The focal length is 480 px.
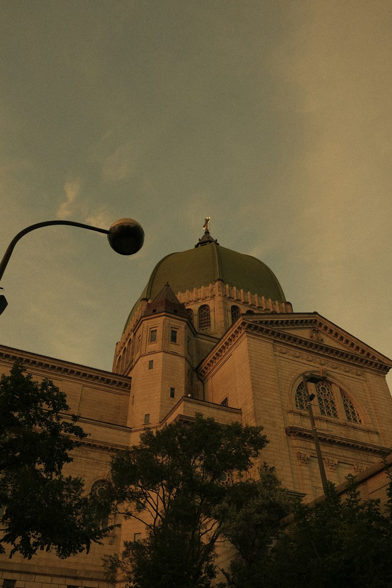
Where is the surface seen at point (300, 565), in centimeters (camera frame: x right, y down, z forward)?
(282, 730, 1294)

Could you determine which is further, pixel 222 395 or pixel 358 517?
pixel 222 395

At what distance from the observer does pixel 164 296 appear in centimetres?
4184

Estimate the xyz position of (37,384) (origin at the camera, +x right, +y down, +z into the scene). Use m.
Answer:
(-5.09, 2.91, 15.40)

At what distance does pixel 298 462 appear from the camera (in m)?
27.5

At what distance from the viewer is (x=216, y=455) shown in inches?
755

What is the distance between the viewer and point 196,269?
52.5 meters

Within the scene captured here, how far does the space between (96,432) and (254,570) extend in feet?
55.0

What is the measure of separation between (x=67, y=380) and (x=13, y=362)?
408cm

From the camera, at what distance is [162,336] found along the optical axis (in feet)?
123

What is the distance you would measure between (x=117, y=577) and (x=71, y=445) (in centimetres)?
1455

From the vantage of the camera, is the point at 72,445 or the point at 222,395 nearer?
the point at 72,445

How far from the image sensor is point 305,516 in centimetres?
1471

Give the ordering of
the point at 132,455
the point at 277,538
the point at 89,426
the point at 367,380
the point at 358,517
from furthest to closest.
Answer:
the point at 367,380 → the point at 89,426 → the point at 132,455 → the point at 277,538 → the point at 358,517

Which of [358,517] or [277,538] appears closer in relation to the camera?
[358,517]

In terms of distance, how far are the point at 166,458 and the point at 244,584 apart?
5753mm

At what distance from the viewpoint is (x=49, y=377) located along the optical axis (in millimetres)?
35406

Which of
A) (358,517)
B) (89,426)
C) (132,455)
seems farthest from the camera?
(89,426)

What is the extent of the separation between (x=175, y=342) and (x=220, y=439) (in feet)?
60.5

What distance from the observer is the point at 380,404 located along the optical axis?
3434 centimetres

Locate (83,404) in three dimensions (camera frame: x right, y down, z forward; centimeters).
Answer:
(-829, 814, 3534)

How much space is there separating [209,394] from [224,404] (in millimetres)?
2895

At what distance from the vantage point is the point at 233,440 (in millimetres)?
19656
